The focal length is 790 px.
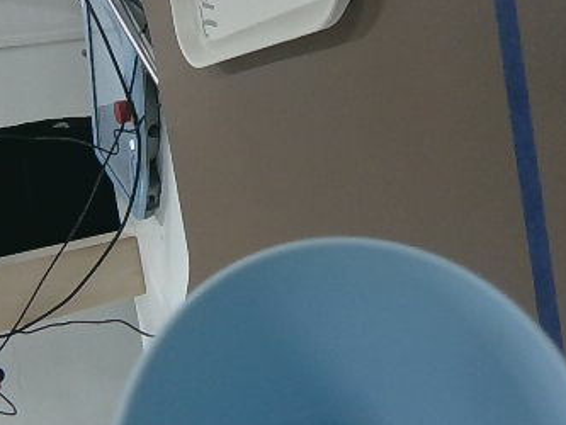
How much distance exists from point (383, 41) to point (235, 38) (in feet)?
0.473

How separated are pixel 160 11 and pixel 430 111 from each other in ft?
1.047

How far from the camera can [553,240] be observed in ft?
0.861

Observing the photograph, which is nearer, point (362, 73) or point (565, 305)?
point (565, 305)

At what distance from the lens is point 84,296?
46.64 inches

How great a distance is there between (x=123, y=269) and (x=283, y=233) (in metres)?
0.787

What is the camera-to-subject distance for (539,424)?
7.15 inches

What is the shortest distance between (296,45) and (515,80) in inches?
6.14

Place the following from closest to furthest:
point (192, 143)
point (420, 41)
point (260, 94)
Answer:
point (420, 41), point (260, 94), point (192, 143)

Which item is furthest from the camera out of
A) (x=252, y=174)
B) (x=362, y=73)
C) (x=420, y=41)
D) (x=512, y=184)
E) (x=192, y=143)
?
(x=192, y=143)

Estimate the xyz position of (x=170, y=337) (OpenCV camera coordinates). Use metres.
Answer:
(-0.027, 0.030, 0.194)

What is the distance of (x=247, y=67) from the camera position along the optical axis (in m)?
0.453

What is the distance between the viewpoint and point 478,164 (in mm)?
288

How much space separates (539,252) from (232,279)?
4.93 inches

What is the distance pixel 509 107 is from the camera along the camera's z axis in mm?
267

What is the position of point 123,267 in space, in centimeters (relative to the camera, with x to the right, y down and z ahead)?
(-24.1, 8.2, 120.4)

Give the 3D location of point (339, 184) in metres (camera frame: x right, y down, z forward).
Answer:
(0.027, -0.014, 0.385)

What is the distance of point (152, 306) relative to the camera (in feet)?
3.925

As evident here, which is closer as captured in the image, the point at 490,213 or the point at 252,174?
the point at 490,213

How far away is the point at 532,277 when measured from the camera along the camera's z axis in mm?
276

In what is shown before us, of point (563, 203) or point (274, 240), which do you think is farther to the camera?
point (274, 240)

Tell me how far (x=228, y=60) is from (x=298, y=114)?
0.091 metres

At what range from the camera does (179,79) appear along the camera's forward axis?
0.564 metres
